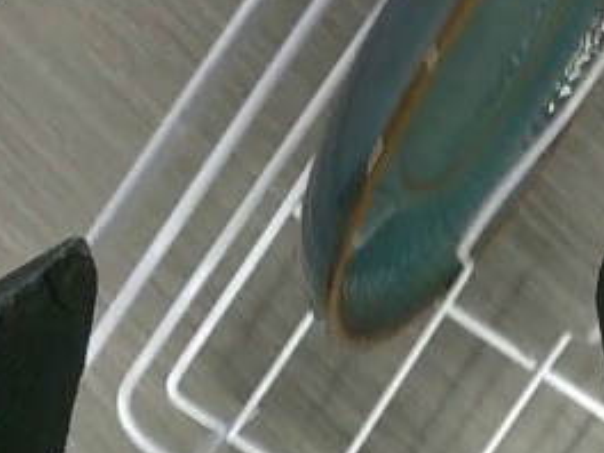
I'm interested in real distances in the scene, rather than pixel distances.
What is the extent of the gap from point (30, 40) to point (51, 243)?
0.06m

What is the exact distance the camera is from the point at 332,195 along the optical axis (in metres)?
0.14

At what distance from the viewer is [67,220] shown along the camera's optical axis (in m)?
0.27

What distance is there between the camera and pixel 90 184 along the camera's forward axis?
0.27 m

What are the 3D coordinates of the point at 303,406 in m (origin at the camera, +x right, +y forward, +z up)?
(0.001, 0.268, -0.052)

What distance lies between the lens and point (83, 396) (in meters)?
0.28

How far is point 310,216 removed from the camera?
152mm

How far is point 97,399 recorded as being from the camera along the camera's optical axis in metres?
0.28

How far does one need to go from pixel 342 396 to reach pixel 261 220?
0.06 meters

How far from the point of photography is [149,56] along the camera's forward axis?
0.883 feet

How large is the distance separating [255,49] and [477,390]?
119mm

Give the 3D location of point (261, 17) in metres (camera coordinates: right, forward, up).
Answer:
(-0.012, 0.265, 0.062)

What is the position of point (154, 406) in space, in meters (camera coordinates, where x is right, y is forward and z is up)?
(-0.043, 0.273, -0.052)

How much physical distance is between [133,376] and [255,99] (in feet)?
0.29

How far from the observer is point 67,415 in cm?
14.2

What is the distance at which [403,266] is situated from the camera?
0.21 metres

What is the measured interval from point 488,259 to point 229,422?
0.09m

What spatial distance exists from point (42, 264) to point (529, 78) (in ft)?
0.44
